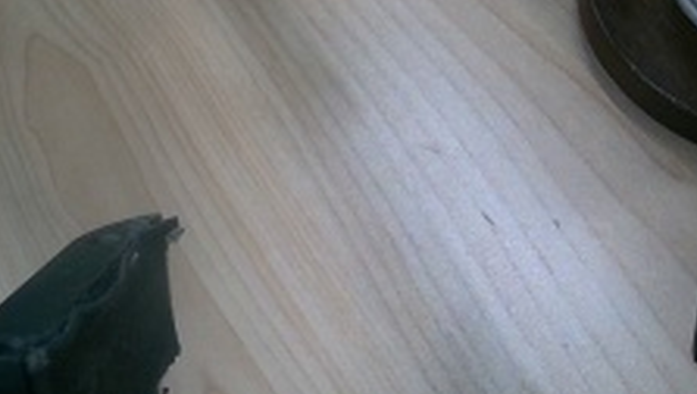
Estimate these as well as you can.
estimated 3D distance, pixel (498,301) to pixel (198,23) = 12 cm
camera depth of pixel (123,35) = 21 cm
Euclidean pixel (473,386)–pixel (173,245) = 8 cm
